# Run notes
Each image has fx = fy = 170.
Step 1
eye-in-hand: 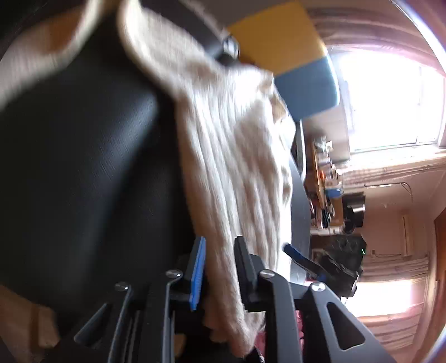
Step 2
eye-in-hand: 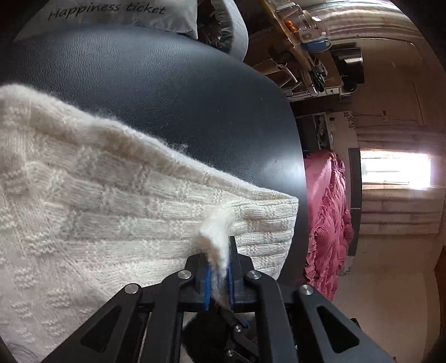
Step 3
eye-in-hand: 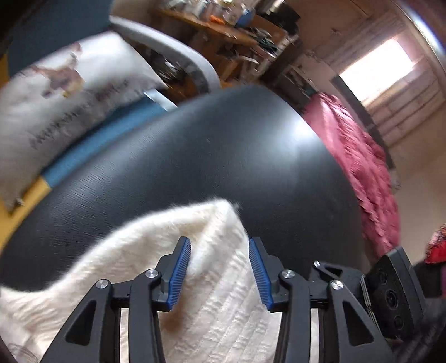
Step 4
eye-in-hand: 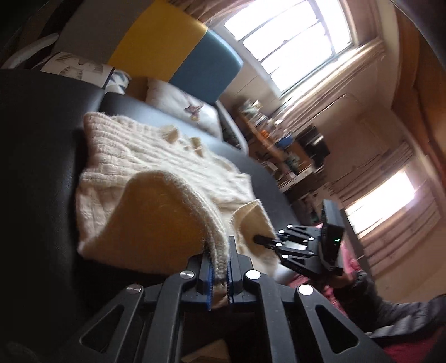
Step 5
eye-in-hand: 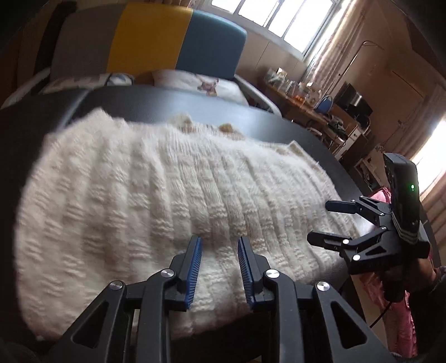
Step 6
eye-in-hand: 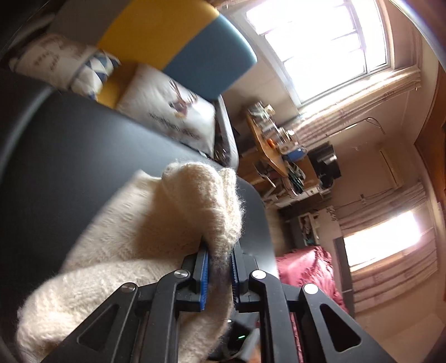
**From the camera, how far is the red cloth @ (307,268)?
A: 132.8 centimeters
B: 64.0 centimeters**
A

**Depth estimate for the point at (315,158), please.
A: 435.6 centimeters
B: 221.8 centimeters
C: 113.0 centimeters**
B

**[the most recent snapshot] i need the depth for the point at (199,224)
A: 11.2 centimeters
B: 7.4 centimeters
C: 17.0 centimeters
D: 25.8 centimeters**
A

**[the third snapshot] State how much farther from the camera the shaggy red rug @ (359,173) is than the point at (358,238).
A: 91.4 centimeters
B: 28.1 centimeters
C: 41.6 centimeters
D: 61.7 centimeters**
C

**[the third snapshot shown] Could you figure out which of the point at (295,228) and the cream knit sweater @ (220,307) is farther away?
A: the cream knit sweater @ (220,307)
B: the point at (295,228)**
B

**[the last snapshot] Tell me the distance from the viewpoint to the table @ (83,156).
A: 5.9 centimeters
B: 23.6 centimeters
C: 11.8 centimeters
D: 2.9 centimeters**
B

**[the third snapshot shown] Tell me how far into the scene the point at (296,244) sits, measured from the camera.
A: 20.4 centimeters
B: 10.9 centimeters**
A

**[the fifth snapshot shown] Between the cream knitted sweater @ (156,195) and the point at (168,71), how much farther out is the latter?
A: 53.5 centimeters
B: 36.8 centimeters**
A

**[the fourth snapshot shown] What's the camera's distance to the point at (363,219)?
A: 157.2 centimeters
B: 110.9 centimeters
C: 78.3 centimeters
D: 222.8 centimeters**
D

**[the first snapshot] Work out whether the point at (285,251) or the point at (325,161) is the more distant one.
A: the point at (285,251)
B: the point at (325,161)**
B

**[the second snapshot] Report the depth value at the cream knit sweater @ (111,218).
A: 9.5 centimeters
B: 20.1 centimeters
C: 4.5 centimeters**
A

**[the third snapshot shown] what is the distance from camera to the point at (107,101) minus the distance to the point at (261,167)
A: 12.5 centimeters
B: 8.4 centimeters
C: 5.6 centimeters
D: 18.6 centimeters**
C

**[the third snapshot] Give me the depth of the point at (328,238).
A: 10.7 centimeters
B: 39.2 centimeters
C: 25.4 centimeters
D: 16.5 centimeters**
C

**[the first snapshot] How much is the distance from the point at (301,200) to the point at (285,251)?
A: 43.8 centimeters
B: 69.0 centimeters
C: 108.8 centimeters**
A

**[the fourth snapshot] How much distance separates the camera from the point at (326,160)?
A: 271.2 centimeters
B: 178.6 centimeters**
A

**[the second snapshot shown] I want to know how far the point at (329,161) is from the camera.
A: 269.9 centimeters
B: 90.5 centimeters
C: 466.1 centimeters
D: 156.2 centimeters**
D

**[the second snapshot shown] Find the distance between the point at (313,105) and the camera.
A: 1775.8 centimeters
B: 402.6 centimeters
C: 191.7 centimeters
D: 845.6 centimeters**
C

